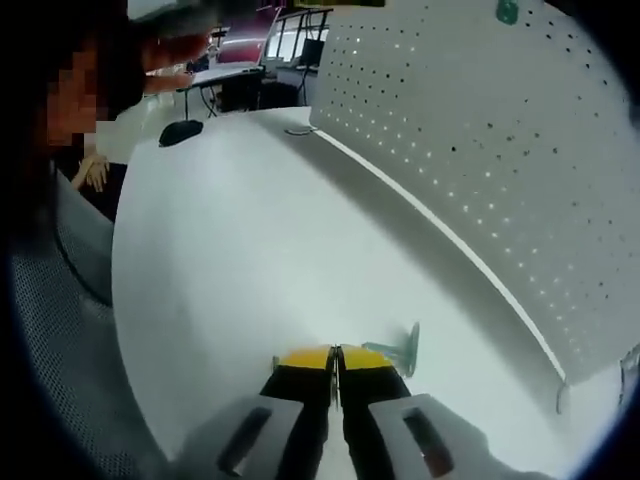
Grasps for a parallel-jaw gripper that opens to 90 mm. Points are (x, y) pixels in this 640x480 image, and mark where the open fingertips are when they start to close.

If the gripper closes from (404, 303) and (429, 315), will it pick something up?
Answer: No

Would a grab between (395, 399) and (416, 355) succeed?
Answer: No

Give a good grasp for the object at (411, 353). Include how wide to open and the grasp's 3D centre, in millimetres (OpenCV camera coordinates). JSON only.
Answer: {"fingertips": [[395, 343], [423, 352]], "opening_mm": 27, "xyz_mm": [62, 82, 147]}

